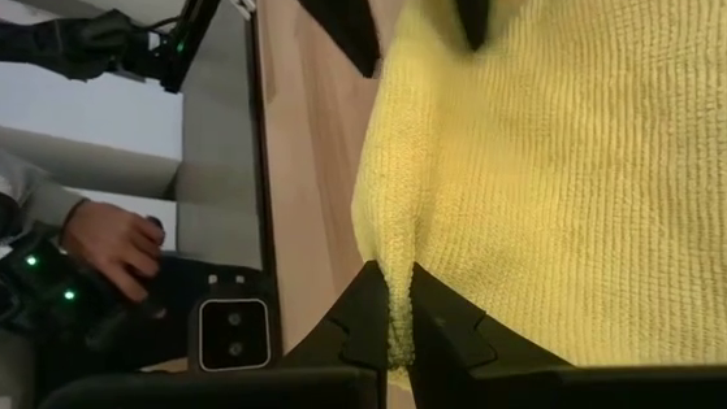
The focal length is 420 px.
[request] Which is nearer to the camera, would you say: the spot at column 663, row 99 or the spot at column 428, row 392? Tell me briefly.
[reply] Going with the spot at column 428, row 392.
[request] Can you estimate how far the spot at column 663, row 99 is from the spot at column 399, row 234? Tell me briefly.
[reply] Roughly 3.2 inches.
[request] How much more remote from the camera is the spot at column 17, row 122 than the spot at column 376, row 222? Tell me briefly.
[reply] Looks like 83.1 inches.
[request] What distance is the spot at column 399, row 234 from the camera at? Tell me briefly.
[reply] 4.1 inches.
[request] Can you tell how far the spot at column 721, row 294 is from the camera? Tell me briefly.
[reply] Maybe 3.9 inches.
[request] Report the depth value at the spot at column 715, row 185. Tell me briefly.
[reply] 4.1 inches.
[request] What is the direct line distance between the spot at column 715, row 185 and the spot at column 721, row 294? Tell me briefly.
[reply] roughly 1.0 inches
